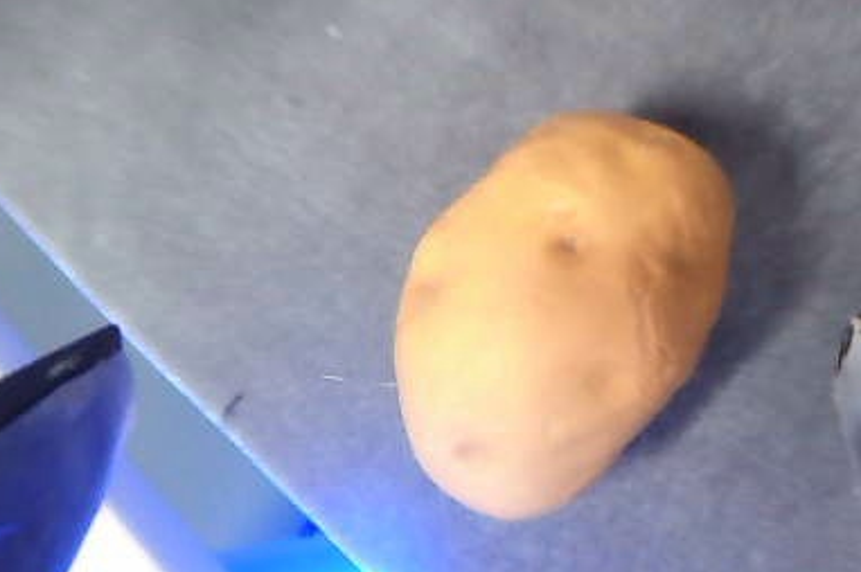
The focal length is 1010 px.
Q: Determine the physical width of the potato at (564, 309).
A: Something like 6.1 centimetres.
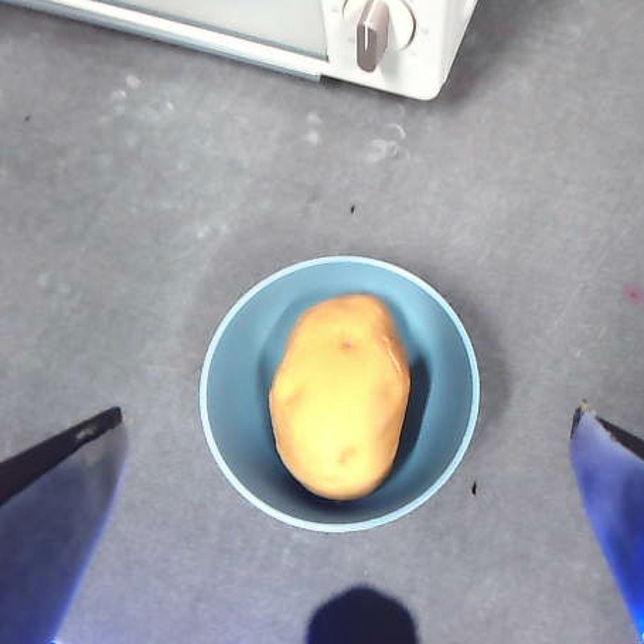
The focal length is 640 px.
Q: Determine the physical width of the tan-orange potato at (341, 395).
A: Something like 5.8 centimetres.
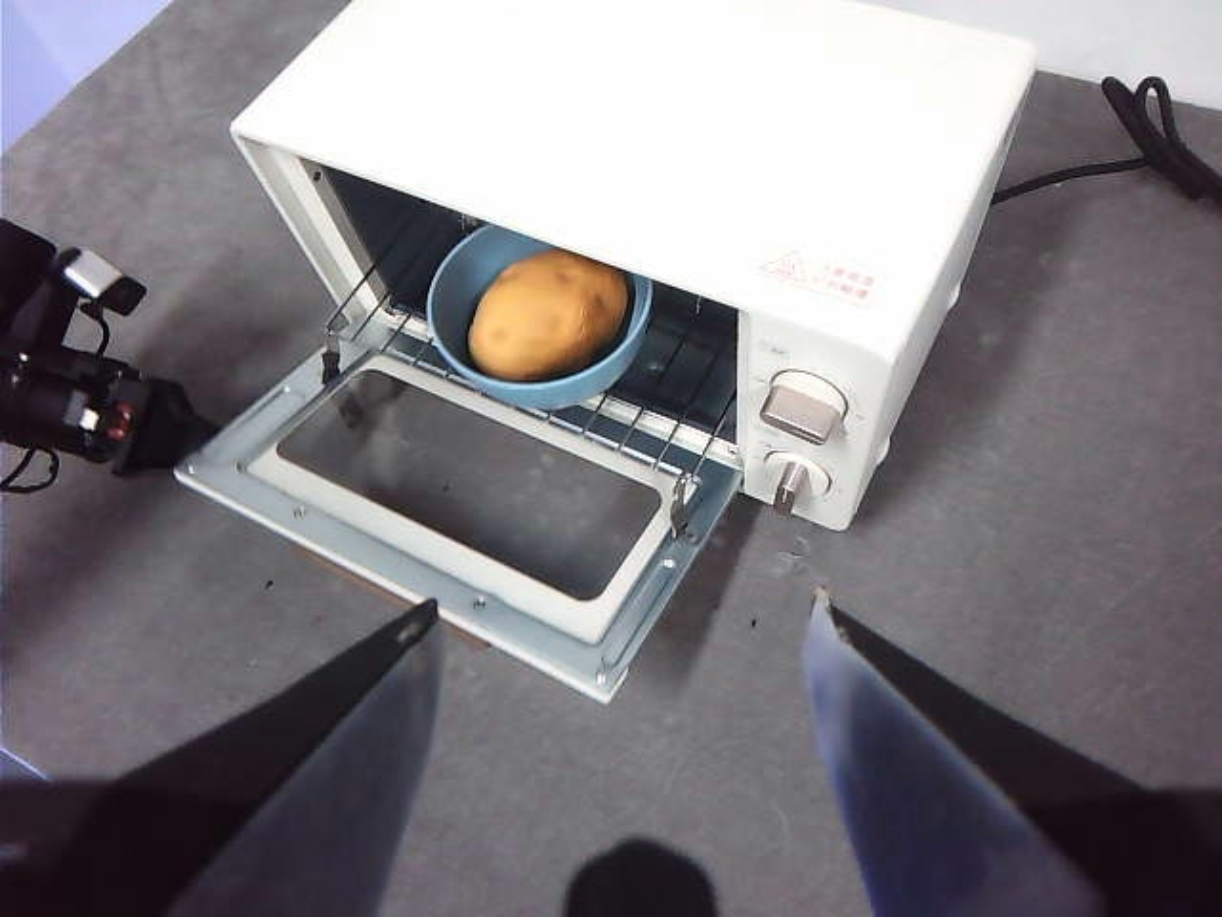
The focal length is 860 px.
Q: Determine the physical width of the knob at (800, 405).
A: Something like 3.5 centimetres.
